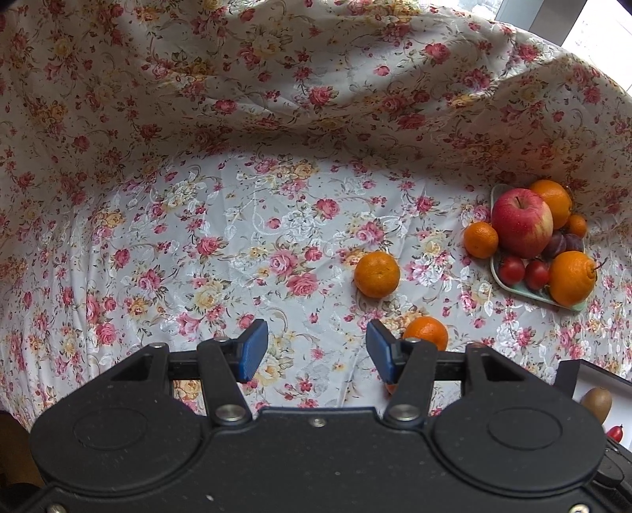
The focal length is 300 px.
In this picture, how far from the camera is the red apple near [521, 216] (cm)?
I'd estimate 25.2 cm.
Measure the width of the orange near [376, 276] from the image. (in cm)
I'd put it at 4.2 cm.
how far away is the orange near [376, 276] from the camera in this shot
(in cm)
26.1 cm.
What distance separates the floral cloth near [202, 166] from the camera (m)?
0.335 m.
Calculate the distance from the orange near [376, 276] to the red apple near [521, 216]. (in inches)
Straight line: 6.7 in.
